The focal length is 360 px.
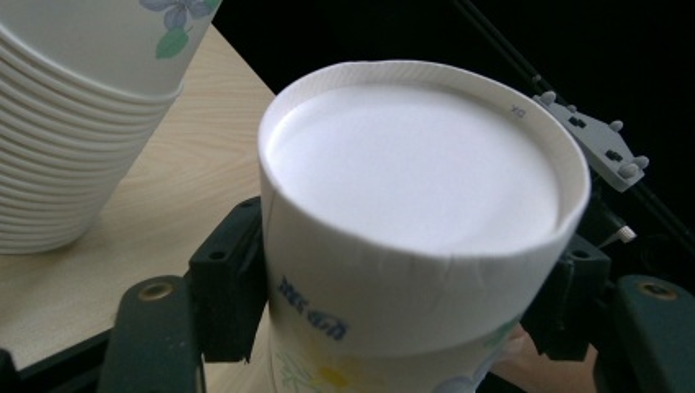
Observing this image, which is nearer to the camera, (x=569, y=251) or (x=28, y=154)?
(x=569, y=251)

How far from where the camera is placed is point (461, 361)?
2.55 inches

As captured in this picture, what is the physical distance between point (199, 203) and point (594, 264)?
259 mm

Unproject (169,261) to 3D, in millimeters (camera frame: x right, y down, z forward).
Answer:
(-110, 40, 218)

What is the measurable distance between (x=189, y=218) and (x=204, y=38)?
0.358m

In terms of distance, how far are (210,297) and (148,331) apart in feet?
0.044

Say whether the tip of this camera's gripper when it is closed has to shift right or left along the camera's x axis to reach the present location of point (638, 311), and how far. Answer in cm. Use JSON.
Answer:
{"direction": "right", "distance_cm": 3.8}

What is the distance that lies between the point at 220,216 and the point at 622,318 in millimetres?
262

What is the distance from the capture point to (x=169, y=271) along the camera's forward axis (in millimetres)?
213

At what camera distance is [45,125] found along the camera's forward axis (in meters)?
0.124

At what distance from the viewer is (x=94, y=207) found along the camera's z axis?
173 mm

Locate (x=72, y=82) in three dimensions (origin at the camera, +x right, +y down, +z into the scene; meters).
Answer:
(-0.092, -0.038, 0.118)

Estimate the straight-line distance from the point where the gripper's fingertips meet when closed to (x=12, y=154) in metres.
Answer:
0.135

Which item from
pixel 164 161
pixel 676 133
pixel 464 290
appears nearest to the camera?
pixel 464 290

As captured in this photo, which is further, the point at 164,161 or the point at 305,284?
the point at 164,161

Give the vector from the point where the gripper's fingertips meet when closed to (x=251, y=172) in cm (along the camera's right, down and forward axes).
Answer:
(-10.5, -3.1, 24.0)

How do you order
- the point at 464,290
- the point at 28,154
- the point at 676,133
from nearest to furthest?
1. the point at 464,290
2. the point at 28,154
3. the point at 676,133

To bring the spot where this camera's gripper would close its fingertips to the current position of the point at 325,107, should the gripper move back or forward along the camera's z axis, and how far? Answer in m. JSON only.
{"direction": "back", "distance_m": 0.037}

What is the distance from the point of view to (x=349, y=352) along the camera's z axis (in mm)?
65

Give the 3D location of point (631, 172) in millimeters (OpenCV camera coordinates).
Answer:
(112, -10, 139)

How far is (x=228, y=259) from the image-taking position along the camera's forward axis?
68 mm

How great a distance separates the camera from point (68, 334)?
156mm

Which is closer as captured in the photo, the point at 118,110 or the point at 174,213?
the point at 118,110

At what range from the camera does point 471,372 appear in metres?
0.069

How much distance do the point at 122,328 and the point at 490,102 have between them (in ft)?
0.284

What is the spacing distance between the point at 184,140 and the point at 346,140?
0.924 feet

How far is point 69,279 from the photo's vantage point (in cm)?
17.0
